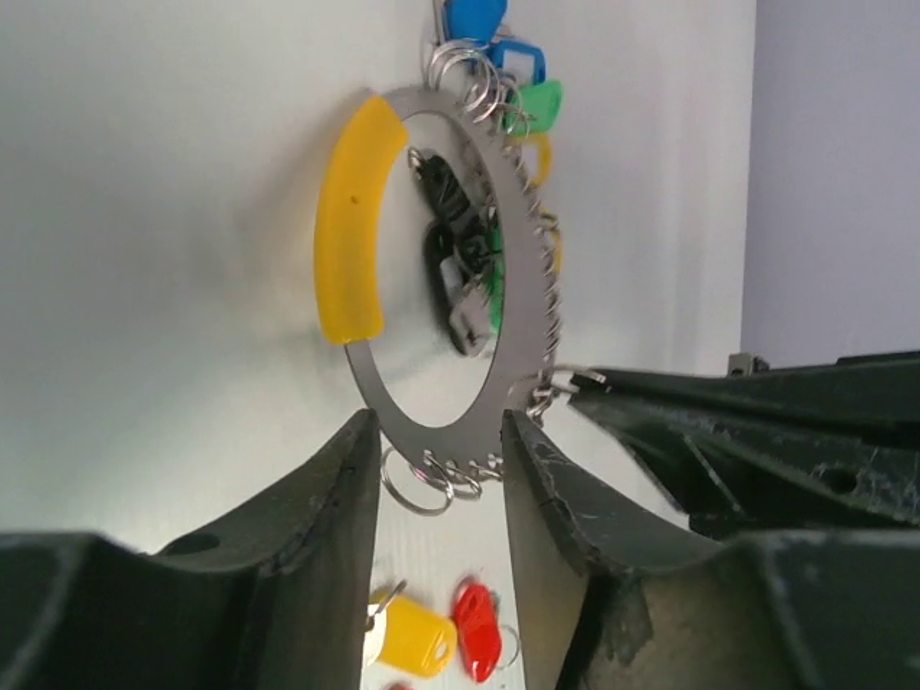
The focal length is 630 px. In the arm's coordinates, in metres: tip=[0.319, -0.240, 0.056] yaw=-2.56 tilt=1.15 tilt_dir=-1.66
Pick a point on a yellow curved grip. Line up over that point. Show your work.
Yellow curved grip: at (373, 138)
Going straight down, the gripper lands at: (304, 405)
Error right in the picture ~ 0.014 m
Error up in the picture ~ 0.074 m
Picture right, in the arm's axes = (cos(yaw), sin(yaw)) = (cos(-2.56), sin(-2.56)) = (-0.836, -0.549)
Picture up, in the arm's axes = (-sin(yaw), cos(yaw)) = (0.549, -0.836)
Move = error right * picture right + error up * picture up = 0.014 * (-0.836, -0.549) + 0.074 * (0.549, -0.836) = (0.029, -0.070) m
Target = tip + move = (0.319, -0.240) + (0.029, -0.070) = (0.348, -0.310) m
Distance to move = sqrt(0.029**2 + (-0.070)**2) = 0.076 m
Lined up before moving (within 0.02 m)? 0.076 >= 0.02, so no
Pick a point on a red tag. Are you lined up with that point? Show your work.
Red tag: at (480, 642)
Going straight down, the gripper lands at: (304, 405)
Error right in the picture ~ 0.088 m
Error up in the picture ~ -0.112 m
Picture right, in the arm's axes = (cos(yaw), sin(yaw)) = (cos(-2.56), sin(-2.56)) = (-0.836, -0.549)
Picture up, in the arm's axes = (-sin(yaw), cos(yaw)) = (0.549, -0.836)
Move = error right * picture right + error up * picture up = 0.088 * (-0.836, -0.549) + (-0.112) * (0.549, -0.836) = (-0.135, 0.045) m
Target = tip + move = (0.319, -0.240) + (-0.135, 0.045) = (0.184, -0.195) m
Distance to move = sqrt((-0.135)**2 + 0.045**2) = 0.142 m
Lined up (within 0.02 m)? 0.142 >= 0.02, so no
